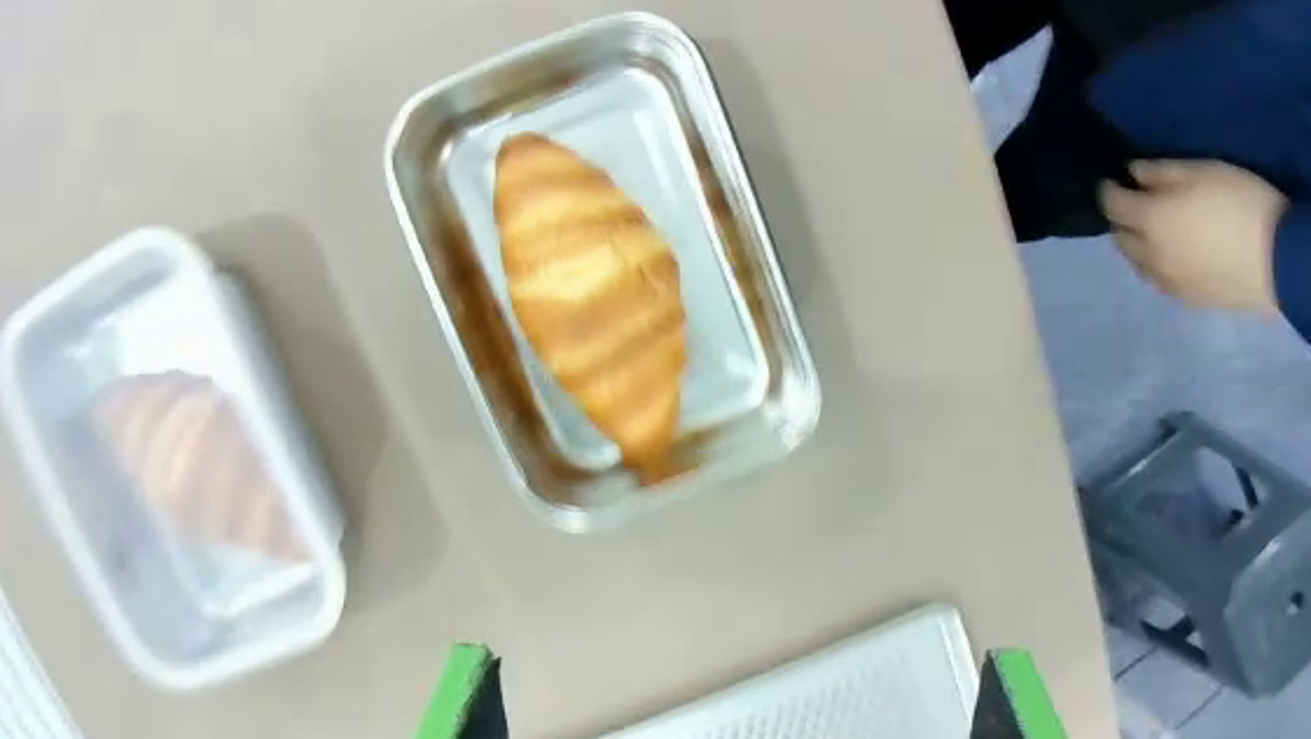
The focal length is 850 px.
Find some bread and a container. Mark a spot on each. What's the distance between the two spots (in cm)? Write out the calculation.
Bread: pixel (592, 272), depth ≈ 31.9 cm
Container: pixel (171, 468), depth ≈ 31.4 cm
Offset across the image ≈ 20.7 cm
Depth offset = 31.9 − 31.4 = 0.5 cm
Distance = √(offset across the image² + depth offset²) = √(20.7² + 0.5²) = 20.7 cm
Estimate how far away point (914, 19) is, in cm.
35.9
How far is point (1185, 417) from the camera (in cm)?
137.9
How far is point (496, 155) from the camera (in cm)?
34.6
